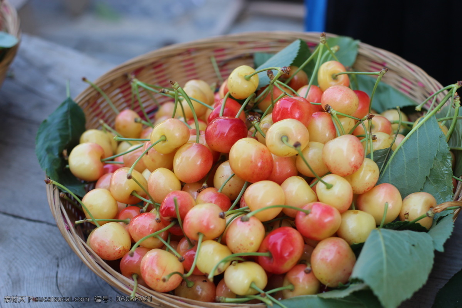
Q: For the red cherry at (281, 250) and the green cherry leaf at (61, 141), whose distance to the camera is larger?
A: the green cherry leaf
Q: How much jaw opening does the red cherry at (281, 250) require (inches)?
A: 0.8 in
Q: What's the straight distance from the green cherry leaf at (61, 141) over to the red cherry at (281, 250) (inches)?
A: 6.0 in
